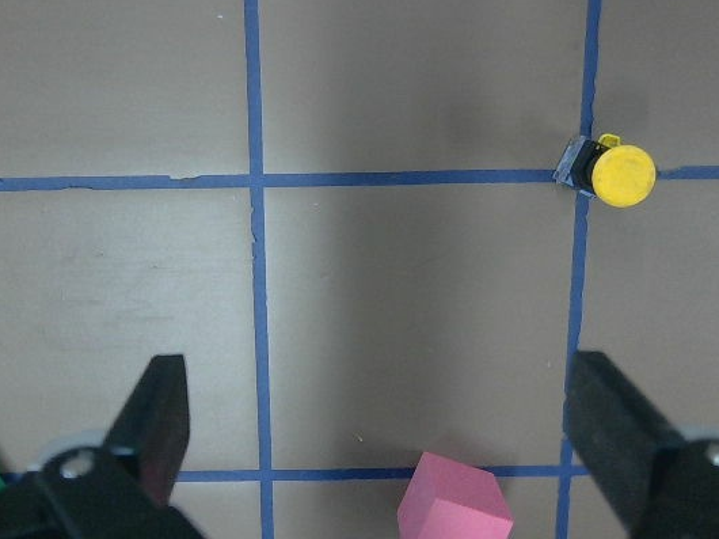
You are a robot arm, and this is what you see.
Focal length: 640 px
What's the approach distance from the fingertips to the pink cube @ (453,498)? Roughly is fine. Say it as you would aloud.
Twenty-five centimetres.
Relative to the TCP, is the pink cube @ (453,498) off to the right? Answer yes or no.
Yes.
